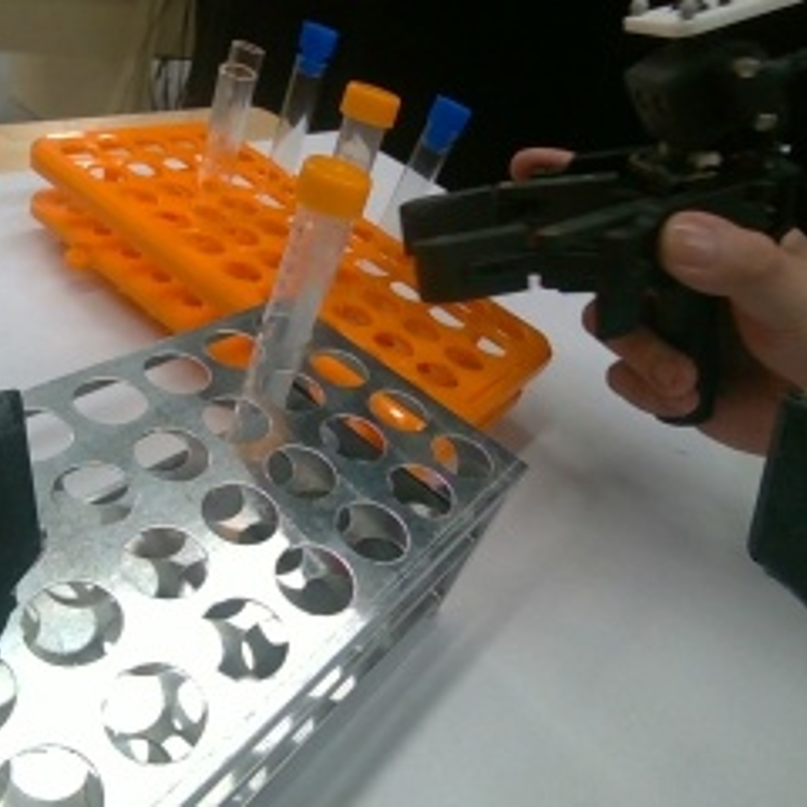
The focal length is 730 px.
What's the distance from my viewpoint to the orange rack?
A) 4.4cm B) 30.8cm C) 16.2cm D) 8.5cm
B

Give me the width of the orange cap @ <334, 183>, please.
1.9cm

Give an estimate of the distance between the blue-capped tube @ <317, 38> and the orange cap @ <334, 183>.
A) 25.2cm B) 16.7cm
B

